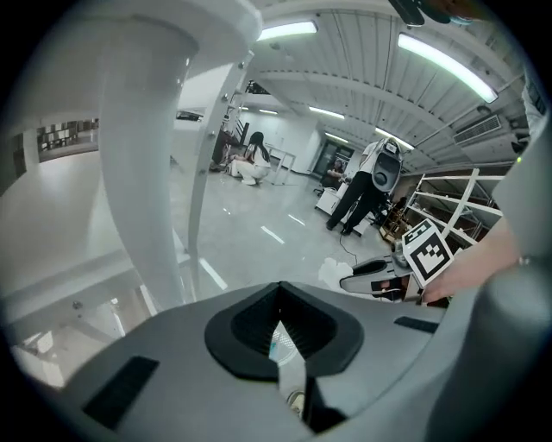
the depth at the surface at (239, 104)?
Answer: 286 cm
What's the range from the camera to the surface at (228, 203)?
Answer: 145 cm
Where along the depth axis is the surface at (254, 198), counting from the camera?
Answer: 185 cm
